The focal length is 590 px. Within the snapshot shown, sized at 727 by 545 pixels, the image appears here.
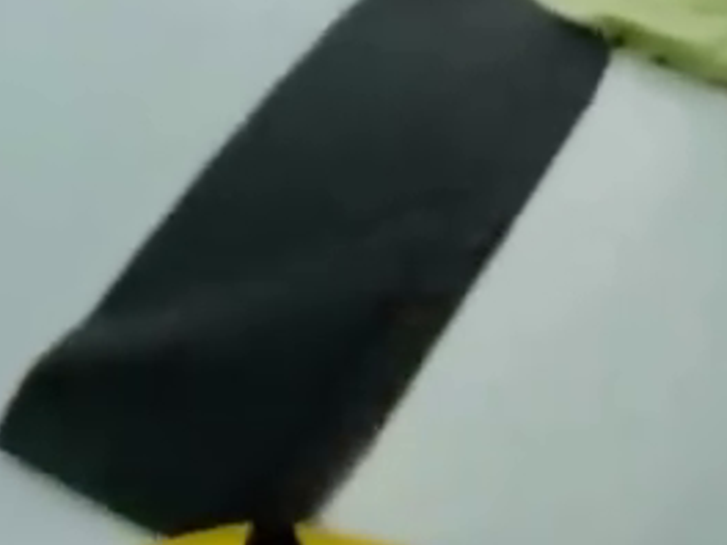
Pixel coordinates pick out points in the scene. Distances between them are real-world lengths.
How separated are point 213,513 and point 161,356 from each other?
0.159 ft

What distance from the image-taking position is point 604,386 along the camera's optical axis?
161 millimetres

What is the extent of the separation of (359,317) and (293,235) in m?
0.038

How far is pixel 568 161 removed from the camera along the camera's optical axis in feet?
0.740

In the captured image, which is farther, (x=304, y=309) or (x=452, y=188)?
(x=452, y=188)

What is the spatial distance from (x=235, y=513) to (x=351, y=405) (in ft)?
0.137

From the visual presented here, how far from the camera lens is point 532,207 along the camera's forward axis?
206 millimetres

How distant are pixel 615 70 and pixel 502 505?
24.0 cm

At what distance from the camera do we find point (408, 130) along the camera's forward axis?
227 millimetres

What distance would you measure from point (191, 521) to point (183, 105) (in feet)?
0.580

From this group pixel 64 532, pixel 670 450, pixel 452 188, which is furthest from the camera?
pixel 452 188

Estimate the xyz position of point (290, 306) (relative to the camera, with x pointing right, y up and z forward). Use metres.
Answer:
(-0.021, -0.010, 0.169)

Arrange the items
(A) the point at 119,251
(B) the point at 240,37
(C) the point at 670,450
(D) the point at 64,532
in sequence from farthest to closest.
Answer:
(B) the point at 240,37 → (A) the point at 119,251 → (C) the point at 670,450 → (D) the point at 64,532

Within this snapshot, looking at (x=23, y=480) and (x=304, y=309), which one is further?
(x=304, y=309)

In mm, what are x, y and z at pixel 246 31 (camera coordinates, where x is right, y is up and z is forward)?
(-57, 125, 281)

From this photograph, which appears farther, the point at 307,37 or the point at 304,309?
the point at 307,37

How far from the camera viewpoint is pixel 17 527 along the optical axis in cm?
12.1

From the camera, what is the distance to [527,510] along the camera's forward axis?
13.7 cm

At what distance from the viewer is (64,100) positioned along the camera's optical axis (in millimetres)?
239

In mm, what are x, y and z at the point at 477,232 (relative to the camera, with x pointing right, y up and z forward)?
(39, 13, 194)

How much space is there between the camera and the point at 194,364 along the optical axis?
6.00 inches

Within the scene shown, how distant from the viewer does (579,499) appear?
13.9 centimetres

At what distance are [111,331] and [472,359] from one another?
0.104m
